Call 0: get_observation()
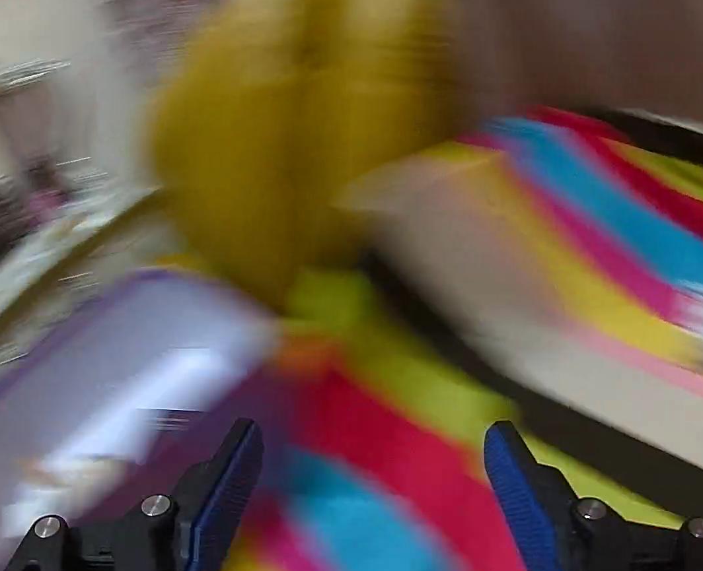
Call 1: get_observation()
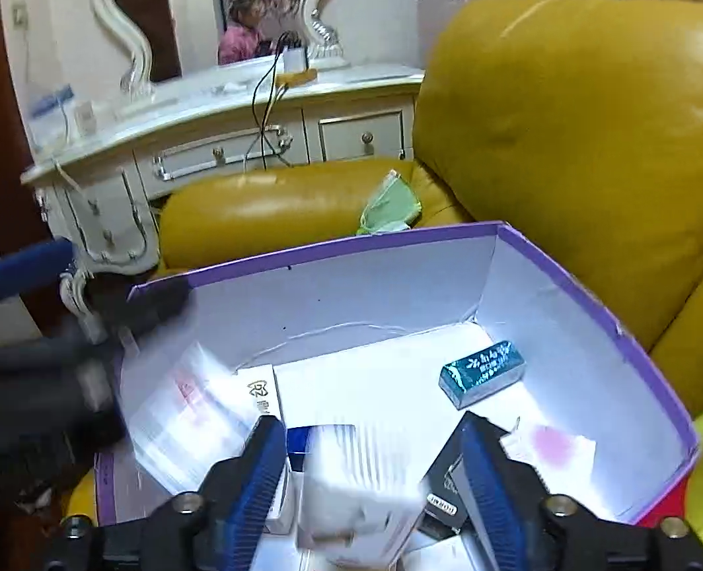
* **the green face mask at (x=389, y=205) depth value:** 27.9 in
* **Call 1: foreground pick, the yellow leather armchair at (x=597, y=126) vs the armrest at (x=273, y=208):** the yellow leather armchair
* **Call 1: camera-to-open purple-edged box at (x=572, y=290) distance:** 10.0 in
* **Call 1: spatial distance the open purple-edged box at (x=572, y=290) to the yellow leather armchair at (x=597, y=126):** 6.4 in
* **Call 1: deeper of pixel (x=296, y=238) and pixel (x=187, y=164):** pixel (x=187, y=164)
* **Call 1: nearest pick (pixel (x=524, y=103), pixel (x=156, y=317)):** pixel (x=156, y=317)
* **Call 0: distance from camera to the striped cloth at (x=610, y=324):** 11.5 in
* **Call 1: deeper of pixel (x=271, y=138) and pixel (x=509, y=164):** pixel (x=271, y=138)
